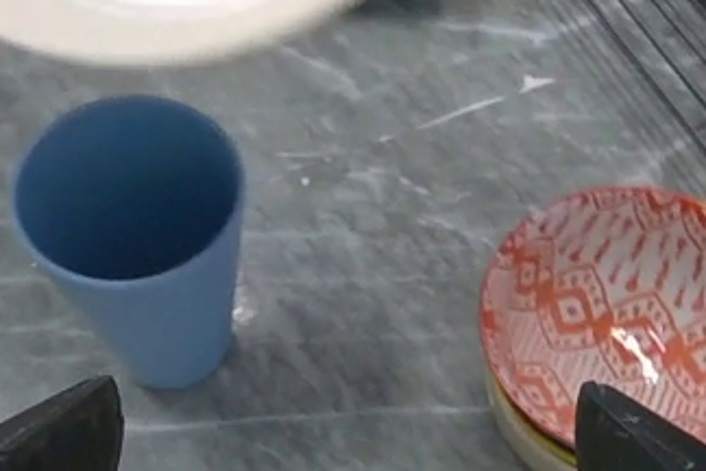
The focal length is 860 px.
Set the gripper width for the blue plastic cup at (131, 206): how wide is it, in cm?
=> About 8.2 centimeters.
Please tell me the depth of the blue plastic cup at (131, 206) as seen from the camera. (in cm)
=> About 37.9 centimeters.
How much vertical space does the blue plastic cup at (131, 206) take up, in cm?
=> About 12.9 centimeters.
